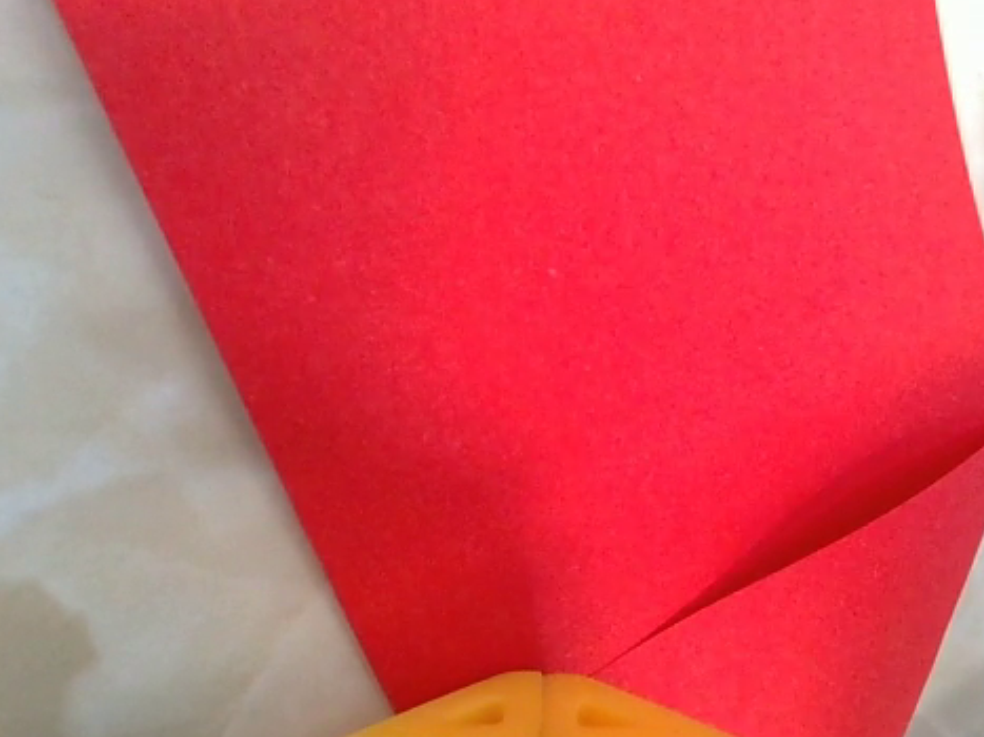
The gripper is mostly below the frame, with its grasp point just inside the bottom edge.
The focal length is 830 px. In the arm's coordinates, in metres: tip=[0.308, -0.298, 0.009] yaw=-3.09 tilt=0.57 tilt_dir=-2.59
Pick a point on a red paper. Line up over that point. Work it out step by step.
Red paper: pixel (563, 209)
Going straight down, the gripper lands at: (541, 713)
Gap right in the picture ≈ 0.001 m
Gap up in the picture ≈ 0.055 m
Picture right, in the arm's axes = (cos(yaw), sin(yaw)) = (cos(-3.09), sin(-3.09)) = (-0.999, -0.052)
Picture up, in the arm's axes = (-sin(yaw), cos(yaw)) = (0.052, -0.999)
Move = gap right · picture right + gap up · picture up = 0.001 · (-0.999, -0.052) + 0.055 · (0.052, -0.999) = (0.002, -0.055) m
New position = tip + move = (0.308, -0.298) + (0.002, -0.055) = (0.310, -0.353) m
Length of the move = √(0.002² + (-0.055)²) = 0.055 m
Lined up before the move (within 0.02 m)? 0.055 ≥ 0.02, so no
